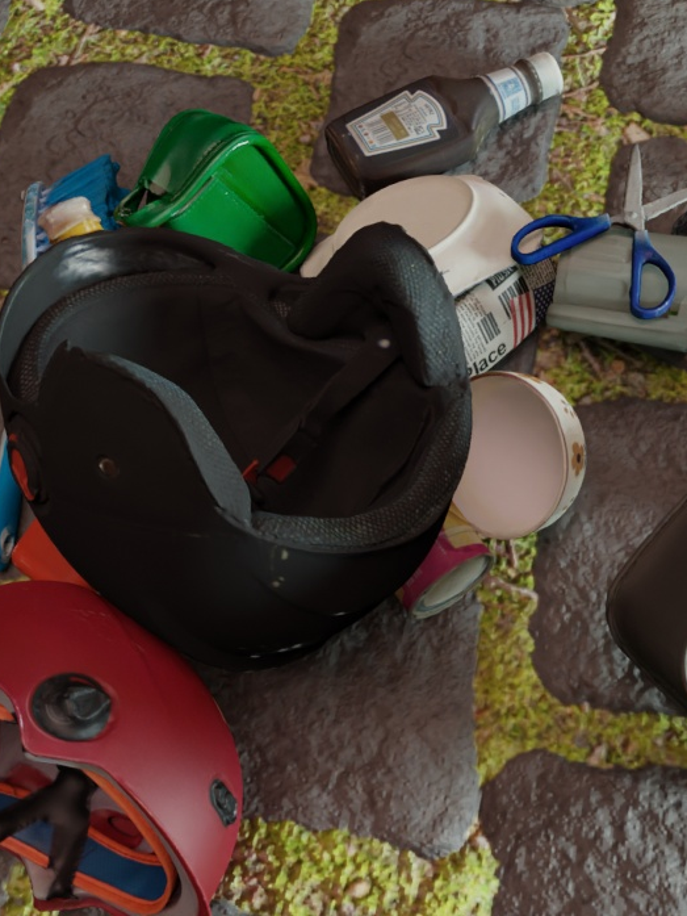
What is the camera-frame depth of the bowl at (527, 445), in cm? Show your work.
Edges: (515, 372), (515, 539)
Actual size across the view ≈ 11.4 cm
Size in the image = 539 − 372 = 167 px
Focal length ≈ 1210 px
Depth = focal length × actual size / size in the image = 1210 × 11.4 / 167 = 82.6 cm
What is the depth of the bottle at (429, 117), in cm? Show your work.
Edges: (334, 167), (563, 76)
Actual size across the view ≈ 19.8 cm
Size in the image = √((563 − 334)² + (167 − 76)²) = 246 px
Depth = focal length × actual size / size in the image = 1210 × 19.8 / 246 = 97.4 cm
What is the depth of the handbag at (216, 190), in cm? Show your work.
Edges: (140, 172), (317, 221)
Actual size across the view ≈ 13.4 cm
Size in the image = √((317 − 140)² + (221 − 172)²) = 184 px
Depth = focal length × actual size / size in the image = 1210 × 13.4 / 184 = 88.1 cm
